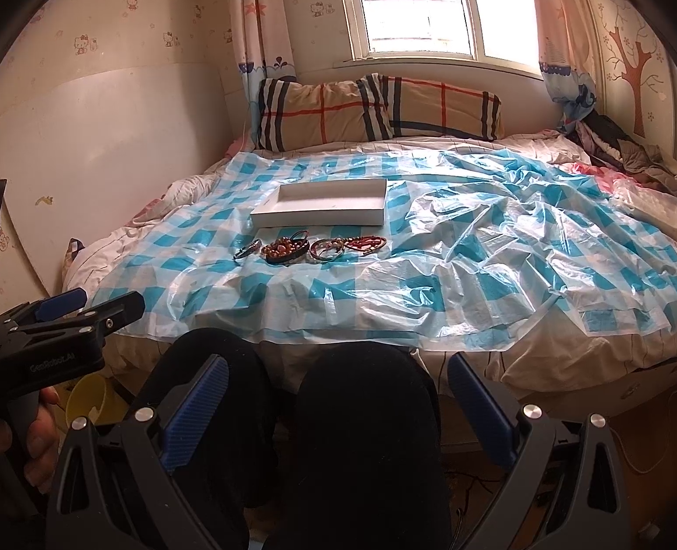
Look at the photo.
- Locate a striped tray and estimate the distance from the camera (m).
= Not in this picture.
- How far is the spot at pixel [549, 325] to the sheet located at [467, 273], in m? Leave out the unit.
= 0.135
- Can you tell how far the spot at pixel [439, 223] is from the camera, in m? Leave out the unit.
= 0.459
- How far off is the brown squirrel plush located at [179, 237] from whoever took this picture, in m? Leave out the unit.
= Not in the image.
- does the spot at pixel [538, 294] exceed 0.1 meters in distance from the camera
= Yes.
